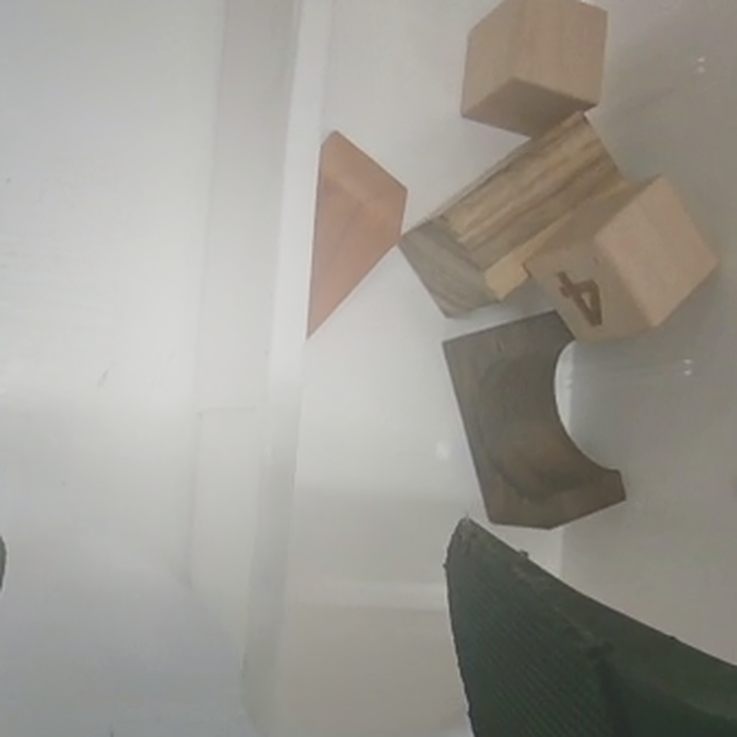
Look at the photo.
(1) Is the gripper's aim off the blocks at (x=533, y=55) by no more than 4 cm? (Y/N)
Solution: N
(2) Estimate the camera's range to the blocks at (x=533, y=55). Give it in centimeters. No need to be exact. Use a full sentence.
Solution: The camera sees the blocks at (x=533, y=55) at a depth of 24 cm.
